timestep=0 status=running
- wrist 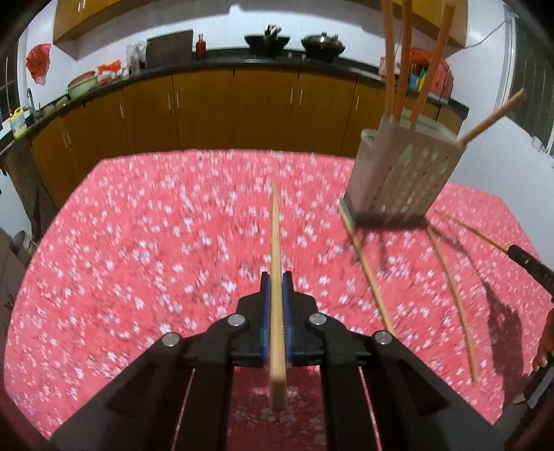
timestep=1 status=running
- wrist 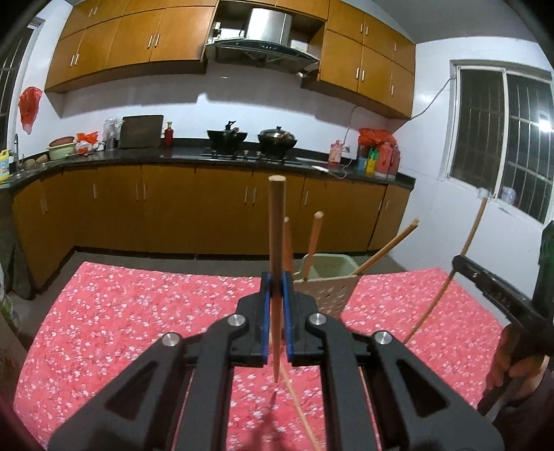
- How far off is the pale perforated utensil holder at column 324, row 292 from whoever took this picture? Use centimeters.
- Roughly 30.8 cm
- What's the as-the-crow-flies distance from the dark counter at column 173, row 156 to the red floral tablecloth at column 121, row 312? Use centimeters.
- Roughly 116.6 cm
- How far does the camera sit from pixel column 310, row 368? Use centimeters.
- Roughly 28.6 cm
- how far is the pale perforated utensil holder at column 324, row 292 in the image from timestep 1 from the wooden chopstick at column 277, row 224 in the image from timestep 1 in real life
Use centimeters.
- Roughly 25.0 cm
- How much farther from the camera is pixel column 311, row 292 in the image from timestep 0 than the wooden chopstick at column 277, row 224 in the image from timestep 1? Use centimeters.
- 9.7 cm
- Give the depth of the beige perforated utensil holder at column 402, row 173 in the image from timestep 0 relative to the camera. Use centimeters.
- Roughly 19.7 cm
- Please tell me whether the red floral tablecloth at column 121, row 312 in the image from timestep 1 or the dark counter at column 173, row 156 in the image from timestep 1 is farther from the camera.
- The dark counter
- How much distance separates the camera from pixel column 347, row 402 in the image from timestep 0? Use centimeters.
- Roughly 4.1 cm
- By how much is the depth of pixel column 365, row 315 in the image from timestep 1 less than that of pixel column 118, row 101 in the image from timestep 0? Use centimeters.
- 50.3 cm
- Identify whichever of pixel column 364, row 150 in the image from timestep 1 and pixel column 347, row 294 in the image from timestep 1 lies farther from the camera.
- Pixel column 364, row 150 in the image from timestep 1
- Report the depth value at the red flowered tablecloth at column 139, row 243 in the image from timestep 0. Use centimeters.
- Roughly 20.6 cm
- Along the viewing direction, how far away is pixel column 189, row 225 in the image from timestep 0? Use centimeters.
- Roughly 23.3 cm
